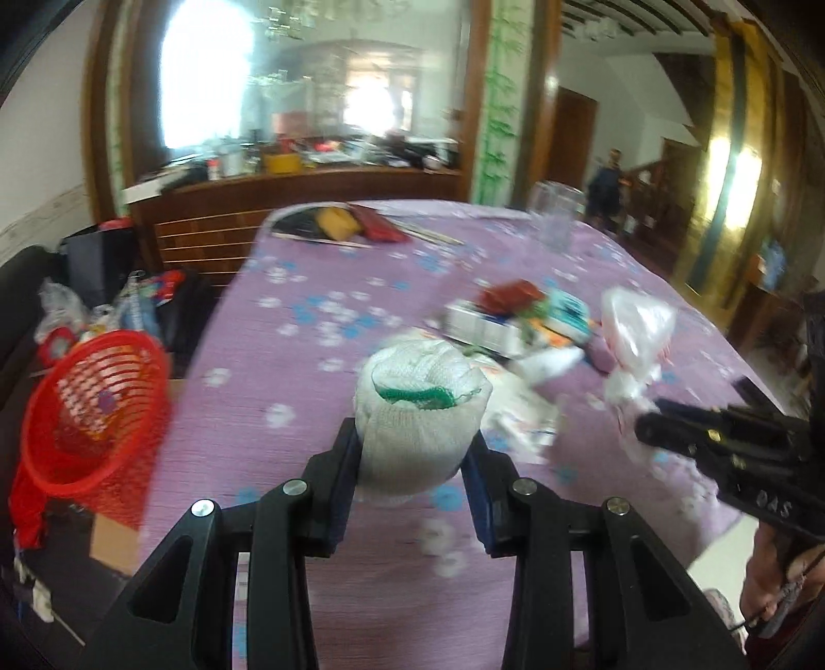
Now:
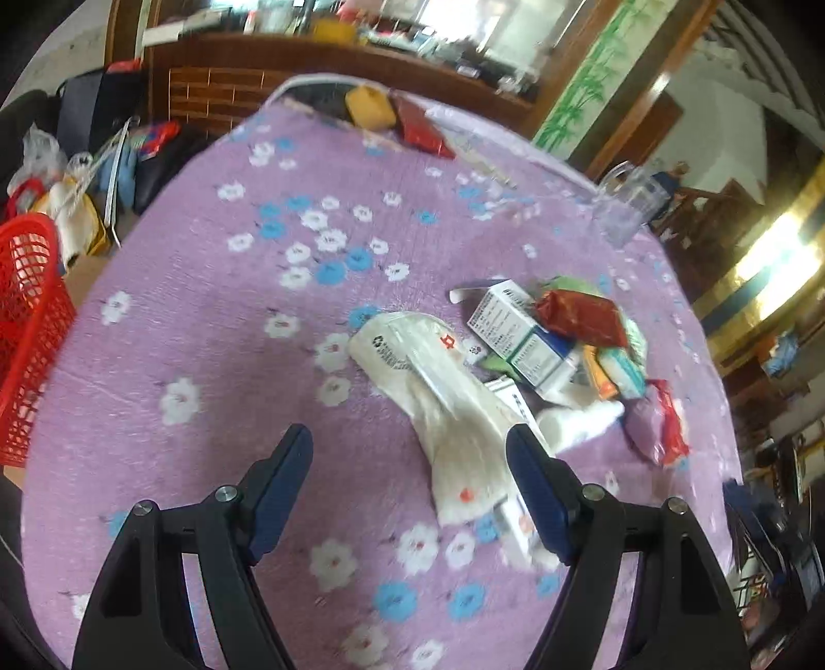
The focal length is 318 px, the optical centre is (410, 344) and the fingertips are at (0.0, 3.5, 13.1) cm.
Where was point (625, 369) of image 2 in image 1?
[568, 323]
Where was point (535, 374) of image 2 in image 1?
[496, 344]
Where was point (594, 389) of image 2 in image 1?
[546, 342]
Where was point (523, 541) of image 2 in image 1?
[524, 438]
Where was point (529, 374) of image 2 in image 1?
[491, 346]
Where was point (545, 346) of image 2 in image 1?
[496, 325]
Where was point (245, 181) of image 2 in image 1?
[274, 294]
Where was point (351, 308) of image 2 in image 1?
[371, 346]
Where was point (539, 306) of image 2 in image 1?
[482, 304]
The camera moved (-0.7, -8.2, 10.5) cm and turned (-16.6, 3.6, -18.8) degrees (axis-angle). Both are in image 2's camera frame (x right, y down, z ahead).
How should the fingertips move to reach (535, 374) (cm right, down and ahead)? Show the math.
Match in image 1: (496, 344)
Lens distortion: small
Without the rotation = (496, 344) rotated by (16.6, -3.6, 18.8) degrees = (488, 277)
Parallax in y = 277 - 374 = -97 px
Pixels from centre = 277 - 344 = -67 px
Depth = (focal length * move down - pixels from centre * move ahead) / parallax = (318 * (-8.2) - (-67) * 10.5) / (-97) = (-2607.6 - (-703.5)) / (-97) = -1904.1 / (-97) = 19.6 cm
Right of the camera ≈ 8.3 cm
Down from the camera ≈ 2.0 cm
From the fingertips = (right, down, depth) - fingertips = (8.3, 2.0, 19.6) - (0.0, 3.5, 13.1) = (8.3, -1.5, 6.5) cm
Between the fingers? no
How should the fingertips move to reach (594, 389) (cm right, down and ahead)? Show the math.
Match in image 1: (546, 342)
Lens distortion: large, but it has little effect on this depth
Without the rotation = (546, 342) rotated by (16.6, -3.6, 18.8) degrees = (535, 292)
Parallax in y = 292 - 389 = -97 px
Pixels from centre = 292 - 344 = -52 px
Depth = (focal length * move down - pixels from centre * move ahead) / parallax = (318 * (-8.2) - (-52) * 10.5) / (-97) = (-2607.6 - (-546)) / (-97) = -2061.6 / (-97) = 21.3 cm
Right of the camera ≈ 14.2 cm
Down from the camera ≈ 3.5 cm
From the fingertips = (right, down, depth) - fingertips = (14.2, 3.5, 21.3) - (0.0, 3.5, 13.1) = (14.2, 0.0, 8.2) cm
Between the fingers? no
